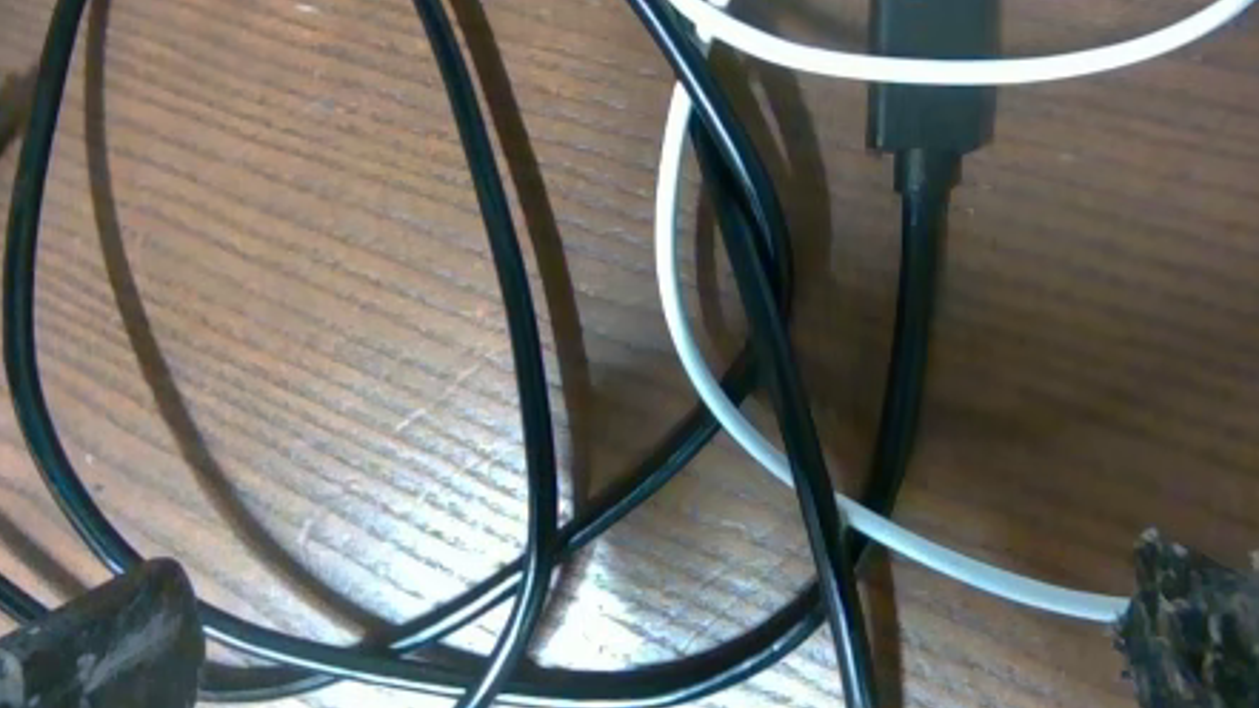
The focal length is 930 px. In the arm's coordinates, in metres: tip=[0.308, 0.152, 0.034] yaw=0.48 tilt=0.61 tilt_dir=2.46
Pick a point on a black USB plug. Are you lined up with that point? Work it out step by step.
Black USB plug: at (934, 9)
Where the gripper would land if lowered straight down: (725, 597)
Gap right in the image ≈ 0.031 m
Gap up in the image ≈ 0.082 m
Image right, in the arm's axes = (cos(yaw), sin(yaw)) = (cos(0.48), sin(0.48)) = (0.887, 0.462)
Image up, in the arm's axes = (-sin(yaw), cos(yaw)) = (-0.462, 0.887)
Move = gap right × image right + gap up × image up = 0.031 × (0.887, 0.462) + 0.082 × (-0.462, 0.887) = (-0.010, 0.087) m
Goal = tip + move = (0.308, 0.152) + (-0.010, 0.087) = (0.298, 0.239) m
Length of the move = √((-0.010)² + 0.087²) = 0.088 m
Lined up (within 0.02 m)? 0.088 ≥ 0.02, so no
